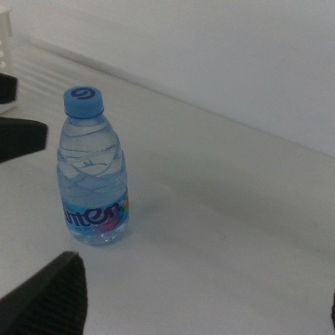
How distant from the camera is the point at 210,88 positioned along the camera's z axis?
0.645 metres

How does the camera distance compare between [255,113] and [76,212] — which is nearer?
[76,212]

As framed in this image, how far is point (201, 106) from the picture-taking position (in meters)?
0.676

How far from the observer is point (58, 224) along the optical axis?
0.469m

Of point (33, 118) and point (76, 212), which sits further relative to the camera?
point (33, 118)

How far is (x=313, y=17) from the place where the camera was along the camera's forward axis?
49.4 cm

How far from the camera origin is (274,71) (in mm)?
563

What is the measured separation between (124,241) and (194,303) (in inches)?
4.08

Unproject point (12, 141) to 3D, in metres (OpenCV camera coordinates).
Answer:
(-0.108, -0.018, 0.302)

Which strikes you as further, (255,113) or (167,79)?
(167,79)

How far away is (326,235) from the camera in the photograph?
17.78 inches

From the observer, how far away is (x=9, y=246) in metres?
0.447

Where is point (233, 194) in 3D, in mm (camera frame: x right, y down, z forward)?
(79, 33, 500)

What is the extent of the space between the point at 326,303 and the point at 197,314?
12.1 centimetres

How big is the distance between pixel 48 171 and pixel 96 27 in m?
0.307

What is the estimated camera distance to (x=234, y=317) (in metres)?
0.379

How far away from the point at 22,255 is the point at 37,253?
0.047 feet
